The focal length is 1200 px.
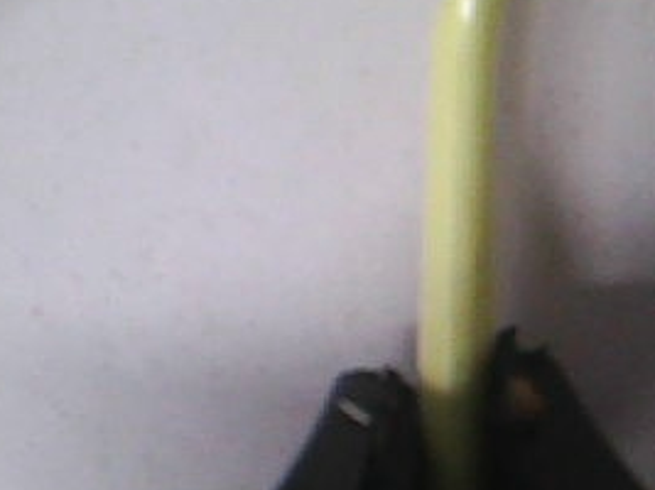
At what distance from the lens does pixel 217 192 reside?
143 millimetres

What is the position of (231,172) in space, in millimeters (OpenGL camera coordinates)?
(-11, 8, -142)

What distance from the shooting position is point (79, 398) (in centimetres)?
15.1

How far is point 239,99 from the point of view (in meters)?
0.140

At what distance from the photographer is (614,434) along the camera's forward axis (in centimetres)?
13.0

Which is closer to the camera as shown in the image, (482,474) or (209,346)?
(482,474)

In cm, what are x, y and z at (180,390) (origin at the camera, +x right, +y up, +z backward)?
(-1.7, -1.7, -14.7)

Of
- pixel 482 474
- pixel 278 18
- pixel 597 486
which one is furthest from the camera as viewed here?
pixel 278 18

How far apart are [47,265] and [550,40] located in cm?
6.6

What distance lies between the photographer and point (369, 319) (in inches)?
5.45

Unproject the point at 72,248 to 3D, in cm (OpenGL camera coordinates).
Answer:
(-3.0, 0.0, -14.9)

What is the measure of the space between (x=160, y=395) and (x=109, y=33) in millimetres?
43

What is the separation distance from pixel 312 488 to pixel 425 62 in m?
0.057

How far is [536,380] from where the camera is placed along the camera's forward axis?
0.358 ft

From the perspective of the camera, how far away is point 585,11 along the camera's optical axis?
126 mm

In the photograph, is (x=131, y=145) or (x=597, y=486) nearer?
(x=597, y=486)

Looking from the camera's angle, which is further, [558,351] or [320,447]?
[558,351]

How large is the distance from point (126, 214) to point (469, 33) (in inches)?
1.90

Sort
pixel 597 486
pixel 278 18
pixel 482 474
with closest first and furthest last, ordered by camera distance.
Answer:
pixel 597 486 < pixel 482 474 < pixel 278 18

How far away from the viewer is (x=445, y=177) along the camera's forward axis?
0.415 ft

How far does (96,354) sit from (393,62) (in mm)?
51

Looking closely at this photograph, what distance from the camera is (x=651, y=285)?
5.04 inches

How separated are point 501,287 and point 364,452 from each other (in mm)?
40
